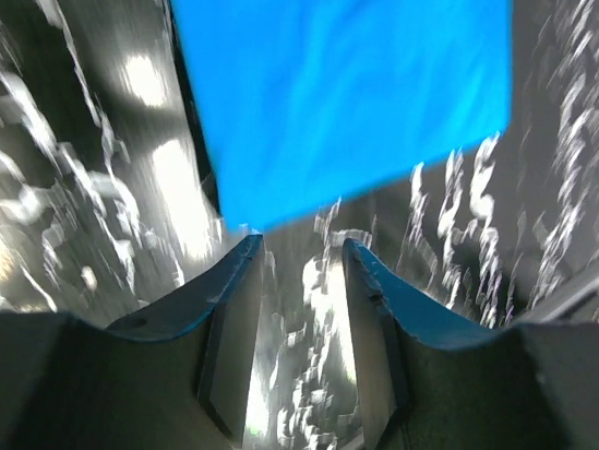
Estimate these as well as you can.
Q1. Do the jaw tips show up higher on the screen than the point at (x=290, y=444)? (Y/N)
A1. Y

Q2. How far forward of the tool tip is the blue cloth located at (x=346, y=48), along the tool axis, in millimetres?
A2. 114 millimetres

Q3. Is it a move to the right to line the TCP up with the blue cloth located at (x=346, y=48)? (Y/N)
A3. Y

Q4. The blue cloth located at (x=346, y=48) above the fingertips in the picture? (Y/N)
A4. Y

